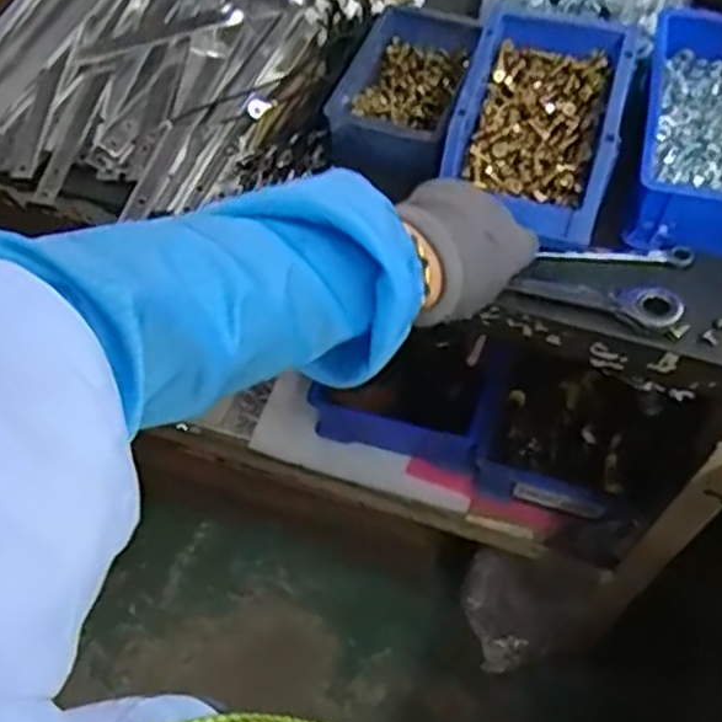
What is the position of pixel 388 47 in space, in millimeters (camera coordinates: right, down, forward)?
(21, -257, 704)

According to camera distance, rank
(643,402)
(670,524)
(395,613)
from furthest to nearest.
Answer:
(395,613) → (643,402) → (670,524)

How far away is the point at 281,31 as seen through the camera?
73.8 centimetres

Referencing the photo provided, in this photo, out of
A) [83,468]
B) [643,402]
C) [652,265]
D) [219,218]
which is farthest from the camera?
[643,402]

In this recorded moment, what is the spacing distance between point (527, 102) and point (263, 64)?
0.24 meters

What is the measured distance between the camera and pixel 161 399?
0.38 meters

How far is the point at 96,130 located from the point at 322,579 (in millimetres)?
777

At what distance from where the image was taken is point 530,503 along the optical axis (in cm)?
93.3

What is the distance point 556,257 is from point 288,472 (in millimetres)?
496

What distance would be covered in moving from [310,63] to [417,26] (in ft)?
0.31

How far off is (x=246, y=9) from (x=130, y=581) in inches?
36.55

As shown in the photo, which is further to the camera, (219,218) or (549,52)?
(549,52)

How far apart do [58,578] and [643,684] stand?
1020 mm

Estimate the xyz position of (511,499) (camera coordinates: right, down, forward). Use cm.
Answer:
(17.2, 16.5, 93.8)

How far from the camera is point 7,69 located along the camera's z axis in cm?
69.4

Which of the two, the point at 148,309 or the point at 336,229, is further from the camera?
the point at 336,229

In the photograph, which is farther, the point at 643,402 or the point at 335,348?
the point at 643,402

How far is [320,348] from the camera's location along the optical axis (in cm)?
43.7

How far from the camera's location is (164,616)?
1.21m

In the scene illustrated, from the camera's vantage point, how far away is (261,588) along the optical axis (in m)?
1.23

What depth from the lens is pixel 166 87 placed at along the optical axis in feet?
2.26

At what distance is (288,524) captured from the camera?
4.098 ft

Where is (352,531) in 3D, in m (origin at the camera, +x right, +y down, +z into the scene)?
(-0.016, 0.268, 1.234)
